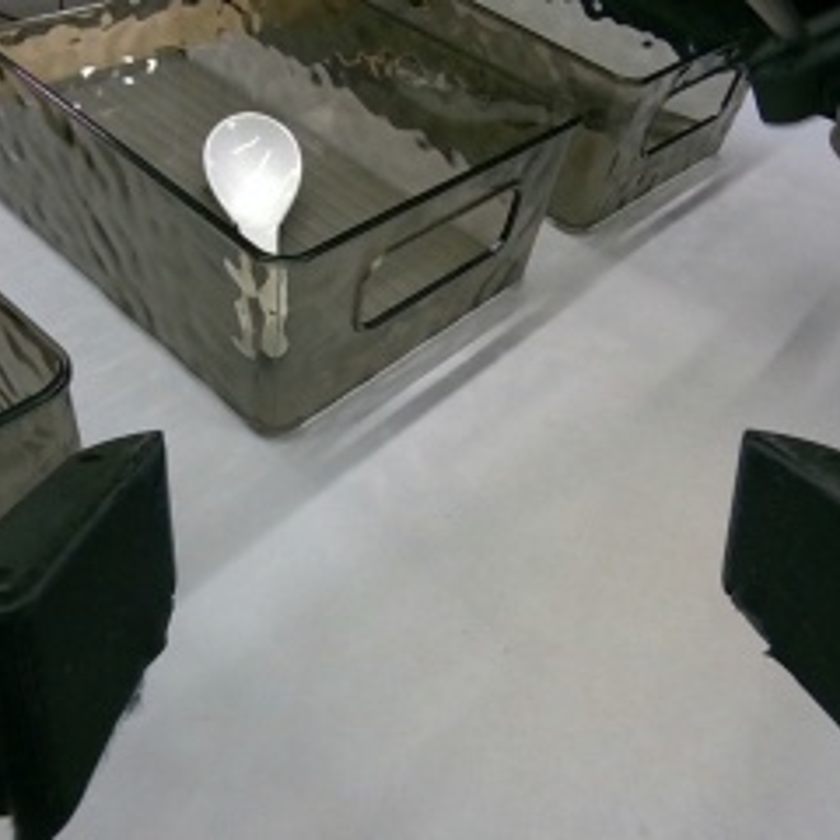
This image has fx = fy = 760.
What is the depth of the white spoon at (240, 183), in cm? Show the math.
Actual size: about 3.9 cm
Opposite edges: (208, 183), (299, 183)
Apparent size = 299 - 208 = 91 px
Distance = focal length * actual size / apparent size = 760 * 3.9 / 91 = 32.6 cm
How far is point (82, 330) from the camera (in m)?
0.280
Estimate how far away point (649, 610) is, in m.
0.234
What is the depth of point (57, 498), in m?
0.078
